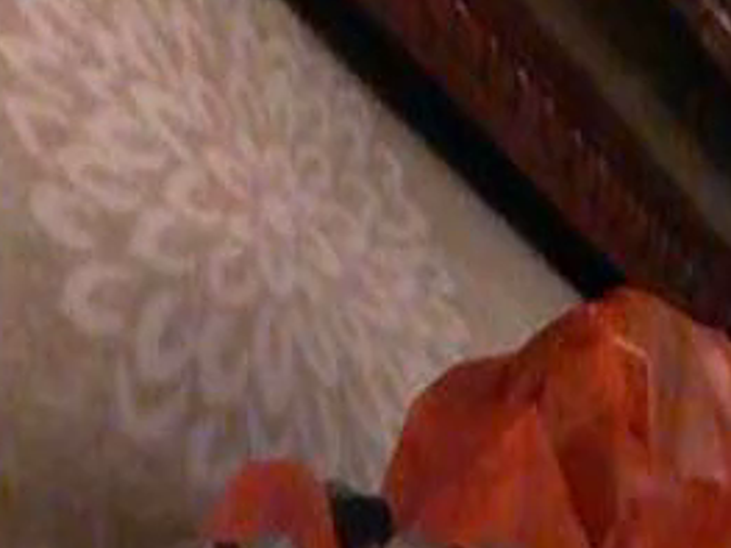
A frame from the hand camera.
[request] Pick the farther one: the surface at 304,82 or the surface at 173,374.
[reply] the surface at 304,82
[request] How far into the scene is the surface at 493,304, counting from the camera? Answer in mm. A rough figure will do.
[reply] approximately 880 mm
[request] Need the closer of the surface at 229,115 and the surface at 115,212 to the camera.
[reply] the surface at 115,212
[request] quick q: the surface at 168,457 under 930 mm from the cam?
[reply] yes
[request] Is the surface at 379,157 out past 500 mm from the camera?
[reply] yes
